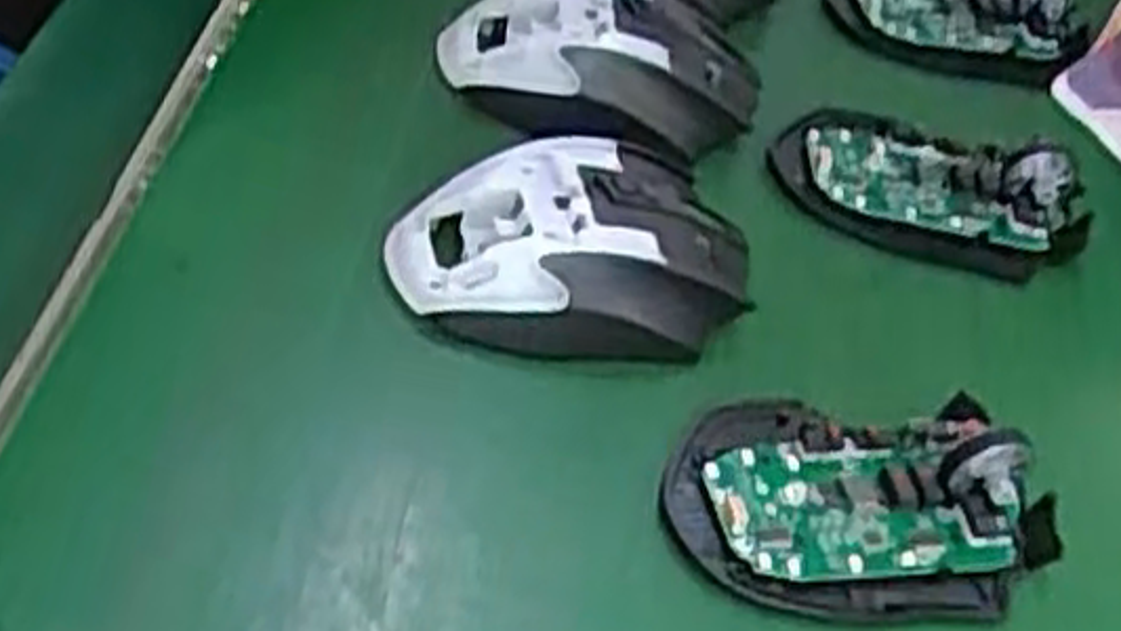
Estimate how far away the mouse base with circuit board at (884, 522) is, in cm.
43.8
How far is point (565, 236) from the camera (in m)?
0.453
